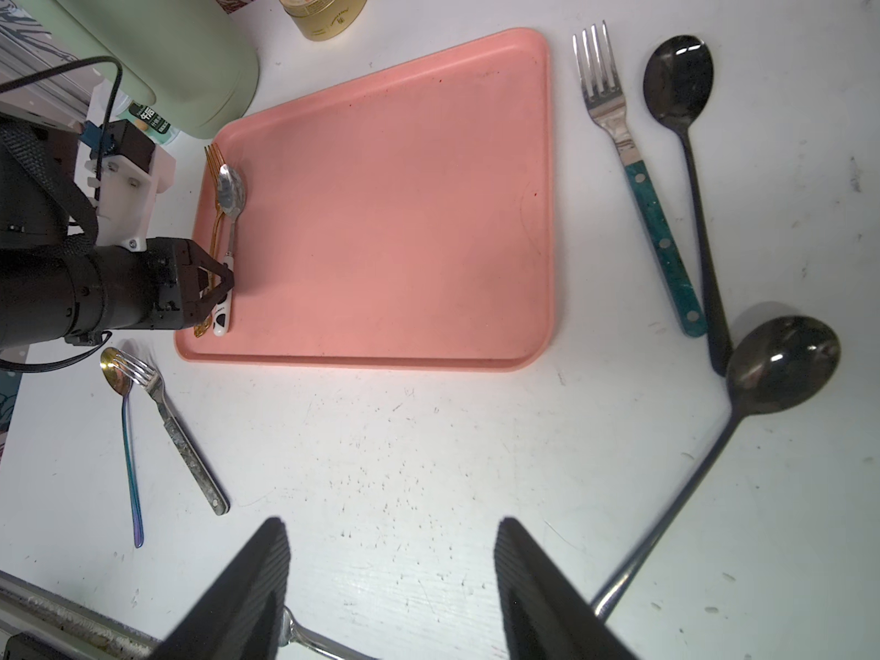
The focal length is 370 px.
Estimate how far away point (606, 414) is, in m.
0.238
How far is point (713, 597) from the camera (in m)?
0.201
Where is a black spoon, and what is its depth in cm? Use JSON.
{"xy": [680, 72], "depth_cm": 24.6}
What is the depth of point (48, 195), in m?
0.193
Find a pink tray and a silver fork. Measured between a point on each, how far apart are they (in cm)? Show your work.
Pink tray: at (394, 262), depth ≈ 32.2 cm
Silver fork: at (137, 369), depth ≈ 42.4 cm
Offset in the image plane ≈ 30.9 cm
Depth offset = 42.4 − 32.2 = 10.2 cm
Total distance = √(offset in the image plane² + depth offset²) = √(30.9² + 10.2²) = 32.5 cm
